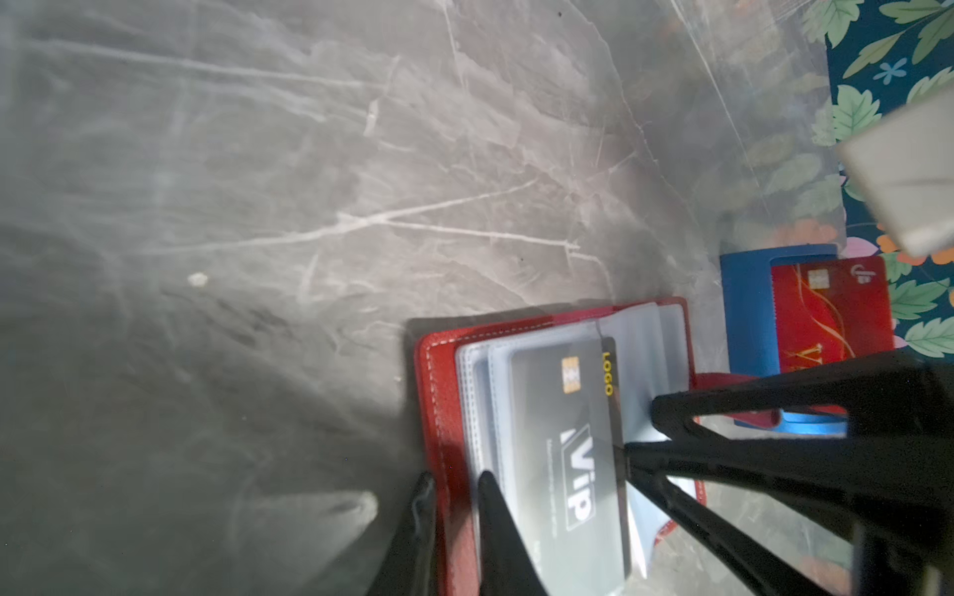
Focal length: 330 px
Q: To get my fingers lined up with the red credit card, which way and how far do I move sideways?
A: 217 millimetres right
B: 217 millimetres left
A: A: 217 millimetres right
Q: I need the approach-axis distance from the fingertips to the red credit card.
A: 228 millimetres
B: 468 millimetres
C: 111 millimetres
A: C: 111 millimetres
